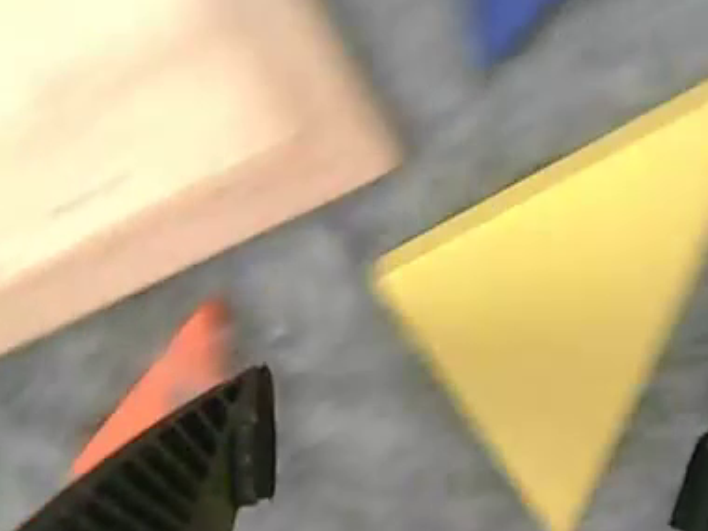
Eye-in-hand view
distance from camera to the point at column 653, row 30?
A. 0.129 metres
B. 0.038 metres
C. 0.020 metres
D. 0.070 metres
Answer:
A.
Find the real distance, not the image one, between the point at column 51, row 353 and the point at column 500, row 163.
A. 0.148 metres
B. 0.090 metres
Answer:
B.
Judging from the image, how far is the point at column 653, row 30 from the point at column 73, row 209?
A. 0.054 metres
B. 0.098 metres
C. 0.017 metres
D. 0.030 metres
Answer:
B.
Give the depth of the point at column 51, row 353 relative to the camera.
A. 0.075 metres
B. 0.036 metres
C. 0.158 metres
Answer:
C.
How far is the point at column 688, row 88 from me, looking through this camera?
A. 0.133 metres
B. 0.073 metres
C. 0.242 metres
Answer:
A.
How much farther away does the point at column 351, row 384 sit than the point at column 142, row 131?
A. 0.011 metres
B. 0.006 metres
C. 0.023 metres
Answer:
C.
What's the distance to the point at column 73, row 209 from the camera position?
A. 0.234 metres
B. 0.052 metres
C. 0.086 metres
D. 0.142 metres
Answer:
D.
